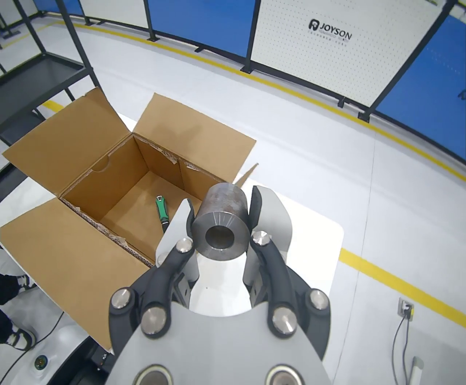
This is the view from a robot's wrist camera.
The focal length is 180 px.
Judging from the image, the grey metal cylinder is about 5 cm long.
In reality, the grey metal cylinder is 3 cm wide.
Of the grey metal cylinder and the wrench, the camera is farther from the wrench.
